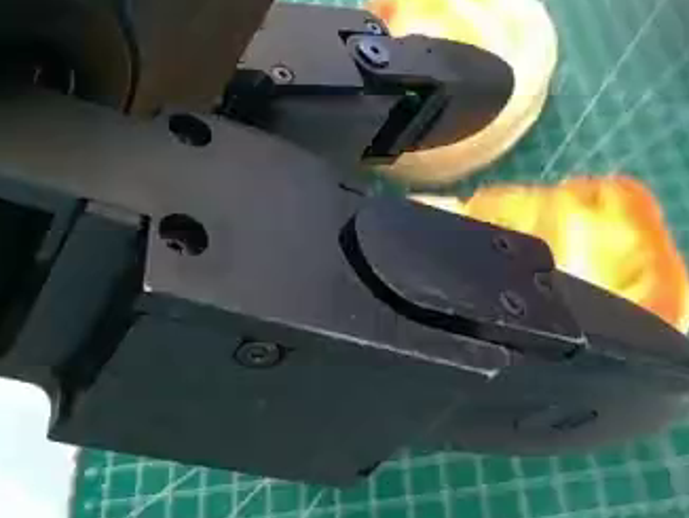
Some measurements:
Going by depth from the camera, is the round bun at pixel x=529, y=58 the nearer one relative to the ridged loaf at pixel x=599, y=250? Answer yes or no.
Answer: no
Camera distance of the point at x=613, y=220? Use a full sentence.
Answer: The camera sees the point at x=613, y=220 at a depth of 207 mm.
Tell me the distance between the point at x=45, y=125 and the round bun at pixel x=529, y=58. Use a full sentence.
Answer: The estimated distance from the round bun at pixel x=529, y=58 to the point at x=45, y=125 is 223 mm.
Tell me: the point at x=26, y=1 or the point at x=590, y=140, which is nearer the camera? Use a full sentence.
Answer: Between the point at x=26, y=1 and the point at x=590, y=140, the one closer to the camera is the point at x=26, y=1.
